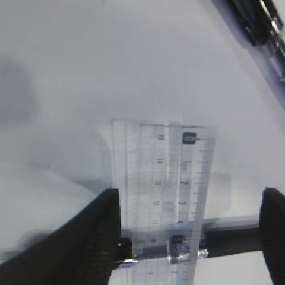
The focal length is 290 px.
Your fingertips get to the black pen at x=233, y=242 if you move the hand 0.8 inches to the right, 1.1 inches down and 0.5 inches forward.
